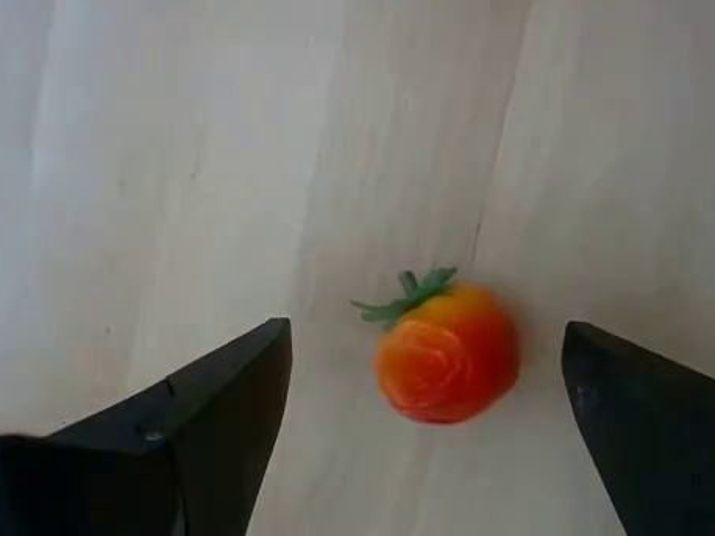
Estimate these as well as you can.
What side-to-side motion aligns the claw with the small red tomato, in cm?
Right 0.6 cm.

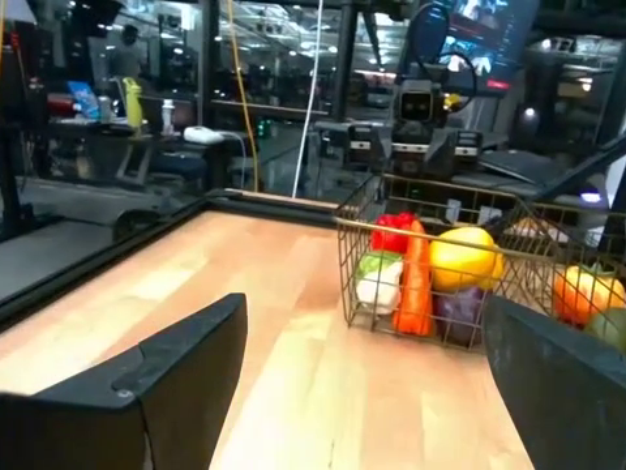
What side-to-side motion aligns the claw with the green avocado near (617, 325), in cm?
Right 28.0 cm.

